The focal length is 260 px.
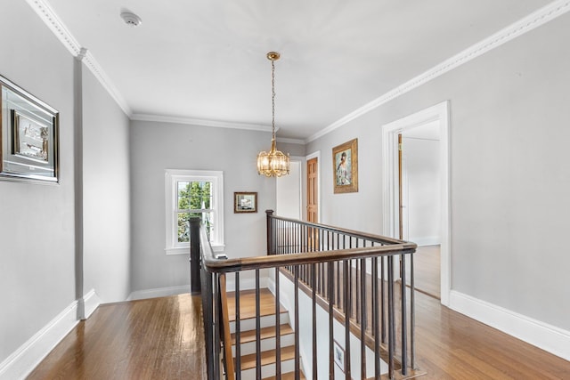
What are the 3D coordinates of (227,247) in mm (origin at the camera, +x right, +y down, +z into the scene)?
(-1055, 1063, 4789)

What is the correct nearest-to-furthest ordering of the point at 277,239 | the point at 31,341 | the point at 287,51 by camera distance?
the point at 31,341, the point at 287,51, the point at 277,239

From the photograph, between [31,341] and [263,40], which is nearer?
[31,341]

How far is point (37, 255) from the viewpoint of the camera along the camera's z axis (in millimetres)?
1770

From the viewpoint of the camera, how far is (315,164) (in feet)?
18.8

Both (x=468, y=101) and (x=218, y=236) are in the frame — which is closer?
(x=468, y=101)

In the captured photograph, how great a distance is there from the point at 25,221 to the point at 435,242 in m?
7.19

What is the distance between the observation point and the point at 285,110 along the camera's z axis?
4207 mm

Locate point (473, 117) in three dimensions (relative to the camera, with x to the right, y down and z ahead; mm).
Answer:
(1836, -712, 2541)

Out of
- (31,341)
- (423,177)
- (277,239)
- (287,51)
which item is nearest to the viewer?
(31,341)

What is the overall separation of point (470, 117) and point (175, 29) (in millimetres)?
2826

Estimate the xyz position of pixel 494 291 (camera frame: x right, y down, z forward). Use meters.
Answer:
(1.88, 0.91, 2.34)

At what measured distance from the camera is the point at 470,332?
2.28 metres

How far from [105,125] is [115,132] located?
44 cm

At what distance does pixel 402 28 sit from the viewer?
2.18 m

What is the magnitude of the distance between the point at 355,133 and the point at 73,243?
12.8ft

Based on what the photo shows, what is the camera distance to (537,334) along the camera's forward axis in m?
2.03

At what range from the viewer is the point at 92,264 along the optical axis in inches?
101

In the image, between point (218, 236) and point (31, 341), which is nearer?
point (31, 341)

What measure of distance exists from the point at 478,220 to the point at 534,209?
451 mm

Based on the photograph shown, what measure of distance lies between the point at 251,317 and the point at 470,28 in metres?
4.05

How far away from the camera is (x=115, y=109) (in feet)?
11.4

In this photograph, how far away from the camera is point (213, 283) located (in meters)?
1.39
